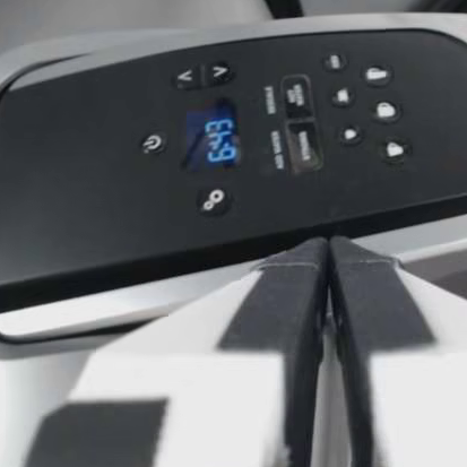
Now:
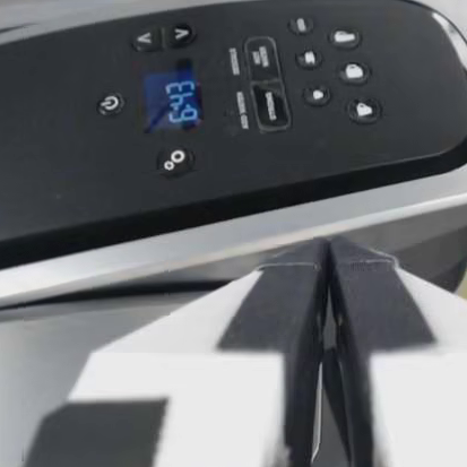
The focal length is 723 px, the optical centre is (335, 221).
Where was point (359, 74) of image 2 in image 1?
[390, 112]
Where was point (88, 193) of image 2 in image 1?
[133, 231]
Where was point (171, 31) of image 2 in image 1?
[210, 68]
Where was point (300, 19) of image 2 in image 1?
[334, 56]
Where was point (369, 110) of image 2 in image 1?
[399, 150]
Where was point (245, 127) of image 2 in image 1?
[280, 167]
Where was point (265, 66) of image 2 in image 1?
[299, 104]
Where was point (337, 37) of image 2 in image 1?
[370, 75]
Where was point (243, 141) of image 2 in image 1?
[278, 181]
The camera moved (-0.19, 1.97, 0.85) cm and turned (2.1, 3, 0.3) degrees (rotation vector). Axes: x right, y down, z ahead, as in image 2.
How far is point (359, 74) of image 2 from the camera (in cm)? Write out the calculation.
In image 1: (390, 112)
Lens distortion: small
With the camera's turn undone = (390, 112) rotated by (-2.1, -3, -0.3) degrees = (351, 139)
Shift in y = 139 - 74 = 65 px
Pixels from centre = 139 - 221 = -82 px
Depth = (focal length * move down - pixels from centre * move ahead) / shift = (723 * 1.97 - (-82) * 0.85) / 65 = (1424.31 - (-69.7)) / 65 = 1494.01 / 65 = 23.0 cm
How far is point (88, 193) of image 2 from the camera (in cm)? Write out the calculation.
In image 1: (133, 231)
Lens distortion: small
With the camera's turn undone = (133, 231) rotated by (-2.1, -3, -0.3) degrees = (91, 259)
Shift in y = 259 - 193 = 66 px
Pixels from centre = 259 - 221 = 38 px
Depth = (focal length * move down - pixels from centre * move ahead) / shift = (723 * 1.97 - 38 * 0.85) / 66 = (1424.31 - 32.3) / 66 = 1392.01 / 66 = 21.1 cm
